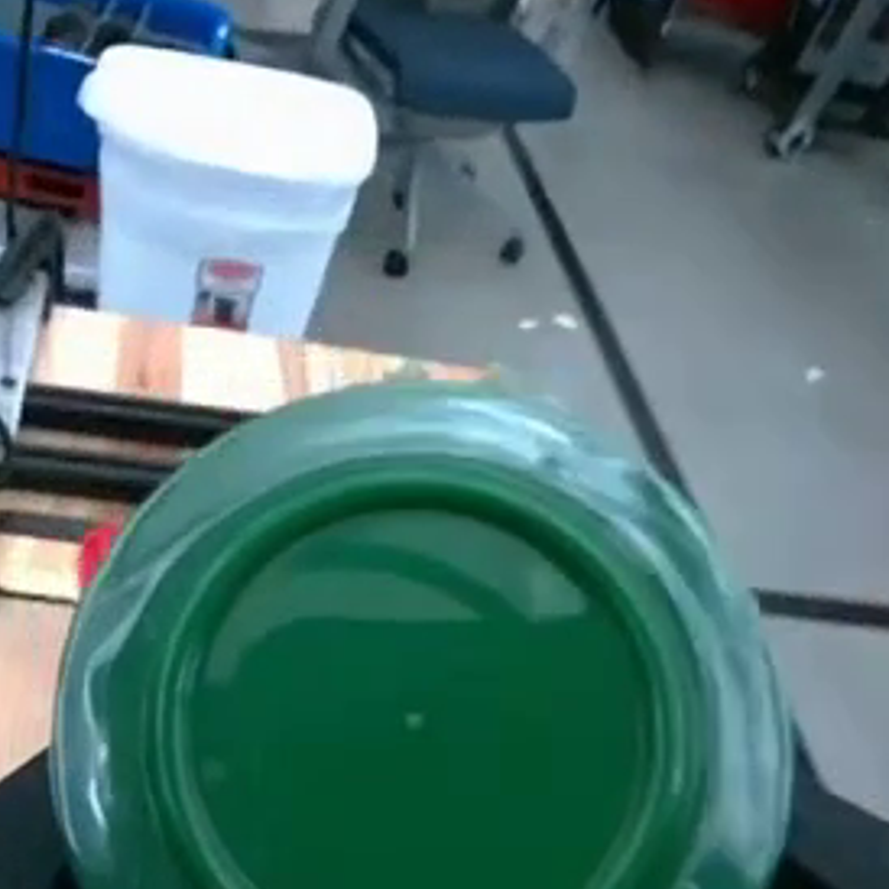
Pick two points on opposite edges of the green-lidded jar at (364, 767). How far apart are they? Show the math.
True size: about 4.5 cm
Edge pixels: (72, 849), (766, 656)
Apparent size = sqrt((766 - 72)^2 + (849 - 656)^2) = 720 px
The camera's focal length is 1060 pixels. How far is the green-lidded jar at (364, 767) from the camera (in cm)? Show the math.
Distance = focal length * true size / apparent size = 1060 * 4.5 / 720 = 6.6 cm
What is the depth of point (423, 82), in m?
2.35
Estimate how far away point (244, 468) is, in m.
0.07
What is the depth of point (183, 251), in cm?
162.2
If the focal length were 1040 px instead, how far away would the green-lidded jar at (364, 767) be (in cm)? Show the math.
Distance = focal length * true size / apparent size = 1040 * 4.5 / 720 = 6.5 cm
